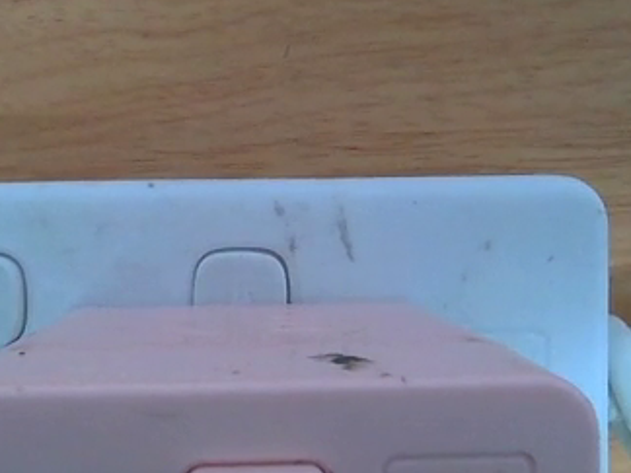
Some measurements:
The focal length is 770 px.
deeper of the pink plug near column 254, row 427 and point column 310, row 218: point column 310, row 218
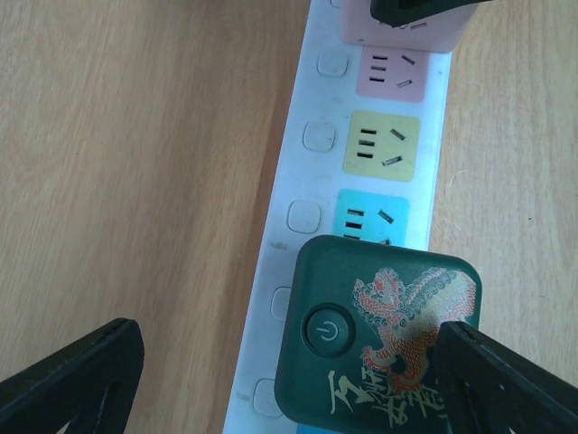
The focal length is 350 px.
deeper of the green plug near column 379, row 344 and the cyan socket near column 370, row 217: cyan socket
